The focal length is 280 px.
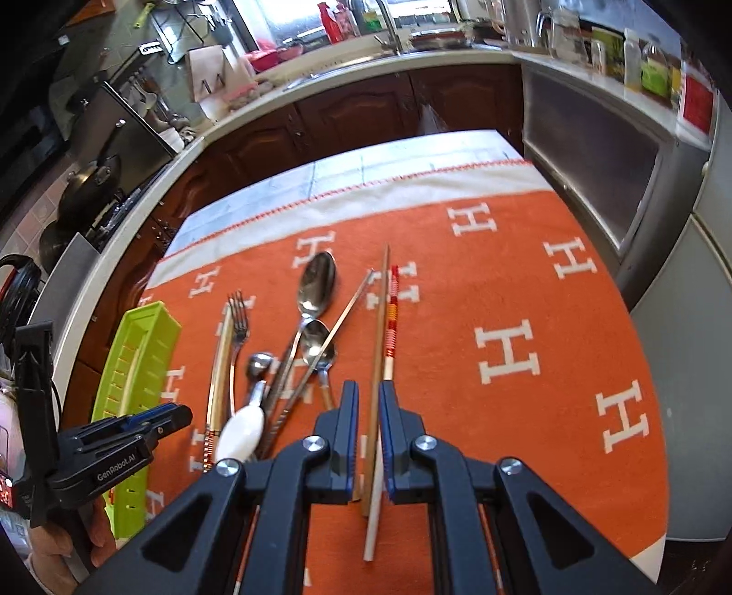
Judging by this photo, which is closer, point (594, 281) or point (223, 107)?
point (594, 281)

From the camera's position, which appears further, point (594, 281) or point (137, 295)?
point (137, 295)

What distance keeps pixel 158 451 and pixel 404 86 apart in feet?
3.301

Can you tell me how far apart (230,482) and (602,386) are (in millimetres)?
227

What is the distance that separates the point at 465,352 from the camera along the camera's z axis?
0.644 feet

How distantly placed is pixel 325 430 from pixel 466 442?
0.116 m

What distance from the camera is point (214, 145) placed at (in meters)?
0.743

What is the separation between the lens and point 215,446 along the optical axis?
204mm

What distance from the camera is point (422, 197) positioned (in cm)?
30.4

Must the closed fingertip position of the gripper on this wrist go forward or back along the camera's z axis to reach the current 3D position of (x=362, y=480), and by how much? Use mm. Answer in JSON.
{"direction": "forward", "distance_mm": 37}

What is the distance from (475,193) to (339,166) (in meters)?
0.235

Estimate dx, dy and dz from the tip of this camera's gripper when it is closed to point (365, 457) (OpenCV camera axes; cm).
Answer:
(-0.2, 6.0, 4.5)

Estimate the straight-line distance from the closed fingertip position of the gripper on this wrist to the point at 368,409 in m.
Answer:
0.073

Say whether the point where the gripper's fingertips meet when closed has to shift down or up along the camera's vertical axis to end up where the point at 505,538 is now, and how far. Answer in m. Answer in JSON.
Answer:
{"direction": "down", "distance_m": 0.019}

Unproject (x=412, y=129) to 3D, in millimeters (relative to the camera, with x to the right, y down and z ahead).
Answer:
(149, -606, 760)

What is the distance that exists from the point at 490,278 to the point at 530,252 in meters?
0.053

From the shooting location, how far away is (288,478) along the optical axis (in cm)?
6.3

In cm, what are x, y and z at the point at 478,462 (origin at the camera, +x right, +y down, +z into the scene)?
(3.4, 4.5, 7.2)

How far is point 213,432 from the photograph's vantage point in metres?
0.211

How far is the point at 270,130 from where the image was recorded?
0.737 m

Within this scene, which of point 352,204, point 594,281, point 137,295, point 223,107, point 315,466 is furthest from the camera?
point 223,107

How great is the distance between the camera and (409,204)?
0.992 ft

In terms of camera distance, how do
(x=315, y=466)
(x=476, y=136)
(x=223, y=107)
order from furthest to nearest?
1. (x=223, y=107)
2. (x=476, y=136)
3. (x=315, y=466)

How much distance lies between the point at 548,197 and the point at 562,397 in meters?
0.232

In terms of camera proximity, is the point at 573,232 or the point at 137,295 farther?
the point at 137,295

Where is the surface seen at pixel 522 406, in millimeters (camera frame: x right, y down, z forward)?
(106, 62, 163)

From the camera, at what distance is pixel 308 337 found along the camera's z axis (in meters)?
0.231
